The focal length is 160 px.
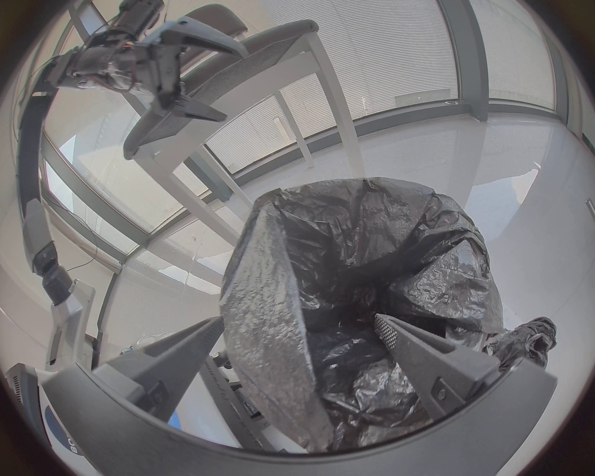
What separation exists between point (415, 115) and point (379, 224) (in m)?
0.824

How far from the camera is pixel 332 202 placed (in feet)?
0.583

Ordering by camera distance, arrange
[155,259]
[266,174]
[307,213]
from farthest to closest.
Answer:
[155,259] → [266,174] → [307,213]

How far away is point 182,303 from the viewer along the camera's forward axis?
58.6 centimetres

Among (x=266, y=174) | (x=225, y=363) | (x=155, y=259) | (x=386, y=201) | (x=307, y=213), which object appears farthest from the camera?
(x=155, y=259)

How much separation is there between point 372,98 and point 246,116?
623mm

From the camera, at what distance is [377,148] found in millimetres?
573

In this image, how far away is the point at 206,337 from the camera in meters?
0.069

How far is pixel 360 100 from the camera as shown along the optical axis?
0.591 metres

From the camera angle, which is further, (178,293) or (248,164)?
(248,164)

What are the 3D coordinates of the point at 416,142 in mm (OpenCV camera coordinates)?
(479, -387, 491)

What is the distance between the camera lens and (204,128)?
19.6cm

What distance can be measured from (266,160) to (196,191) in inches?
22.54

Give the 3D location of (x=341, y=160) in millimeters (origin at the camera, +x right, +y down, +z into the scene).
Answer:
(188, -330, 631)

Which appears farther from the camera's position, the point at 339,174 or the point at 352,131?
the point at 339,174

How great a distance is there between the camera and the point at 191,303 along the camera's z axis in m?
0.559

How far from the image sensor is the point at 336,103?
0.785 ft

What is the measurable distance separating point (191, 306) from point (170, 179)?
549 millimetres

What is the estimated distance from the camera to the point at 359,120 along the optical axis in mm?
638

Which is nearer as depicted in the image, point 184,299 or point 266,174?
point 184,299

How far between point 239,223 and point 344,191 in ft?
2.087

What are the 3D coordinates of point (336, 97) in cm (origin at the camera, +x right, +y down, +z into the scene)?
(7.1, -25.9, 23.2)

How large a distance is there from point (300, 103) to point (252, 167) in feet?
1.378
